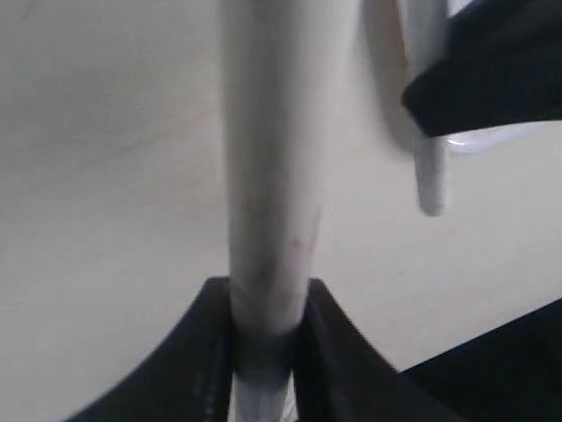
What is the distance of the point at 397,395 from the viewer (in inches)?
2.89

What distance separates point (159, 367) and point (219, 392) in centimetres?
1.2

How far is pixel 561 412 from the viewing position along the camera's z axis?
37.6cm

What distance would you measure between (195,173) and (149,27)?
0.069 m

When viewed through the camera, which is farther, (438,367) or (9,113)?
(438,367)

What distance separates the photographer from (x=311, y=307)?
10.1cm

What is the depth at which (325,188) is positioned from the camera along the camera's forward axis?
0.264 metres

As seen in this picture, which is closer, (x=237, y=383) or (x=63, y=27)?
(x=237, y=383)

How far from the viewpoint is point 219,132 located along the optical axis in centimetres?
23.6

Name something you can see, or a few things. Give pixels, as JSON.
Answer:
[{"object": "stick", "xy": [266, 162]}]

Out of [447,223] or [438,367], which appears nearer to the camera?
[447,223]

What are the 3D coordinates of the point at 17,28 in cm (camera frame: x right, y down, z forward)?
(-10.6, -7.3, 19.7)

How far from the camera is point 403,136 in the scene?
26.6 cm

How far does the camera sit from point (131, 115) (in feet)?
0.728

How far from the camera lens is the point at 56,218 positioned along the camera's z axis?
0.229 meters

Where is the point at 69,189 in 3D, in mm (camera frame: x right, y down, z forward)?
(-96, -10, 226)

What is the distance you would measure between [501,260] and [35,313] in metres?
0.263

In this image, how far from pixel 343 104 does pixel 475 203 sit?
0.105 metres
